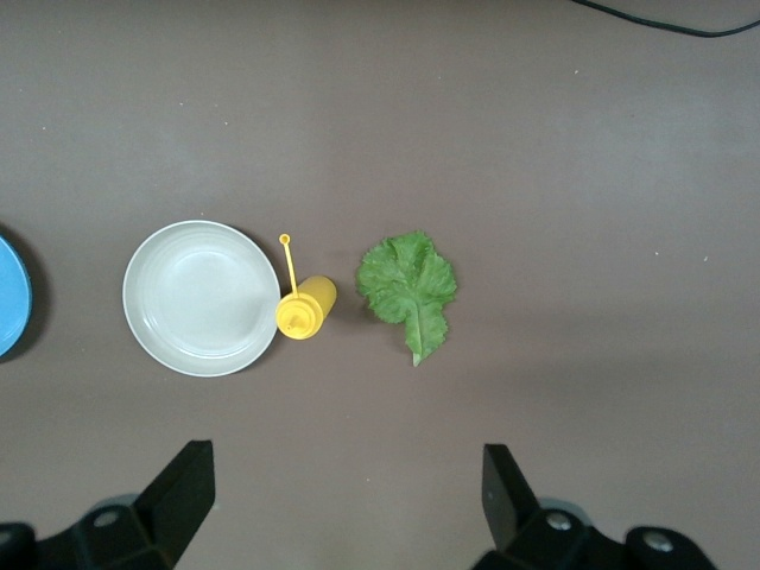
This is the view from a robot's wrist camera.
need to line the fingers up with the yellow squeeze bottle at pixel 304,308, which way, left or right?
left
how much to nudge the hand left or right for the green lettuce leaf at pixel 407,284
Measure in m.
0.046 m right
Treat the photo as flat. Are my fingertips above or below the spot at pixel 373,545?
above
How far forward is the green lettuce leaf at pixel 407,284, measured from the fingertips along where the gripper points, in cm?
41.3 cm
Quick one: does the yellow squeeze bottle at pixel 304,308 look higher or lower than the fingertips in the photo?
higher
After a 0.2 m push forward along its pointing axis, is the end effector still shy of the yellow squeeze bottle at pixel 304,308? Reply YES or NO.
YES
